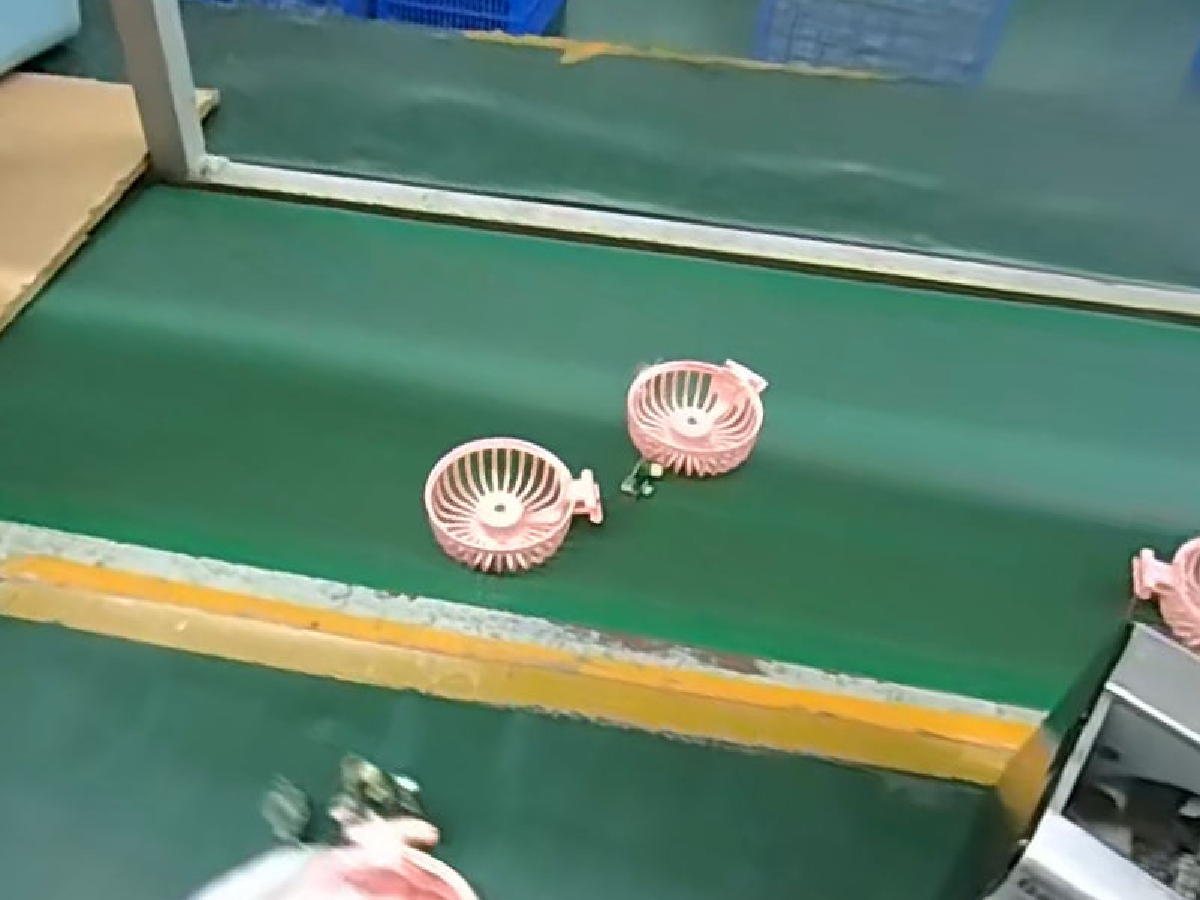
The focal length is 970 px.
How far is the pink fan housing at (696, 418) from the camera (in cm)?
66.6
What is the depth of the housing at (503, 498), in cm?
60.6
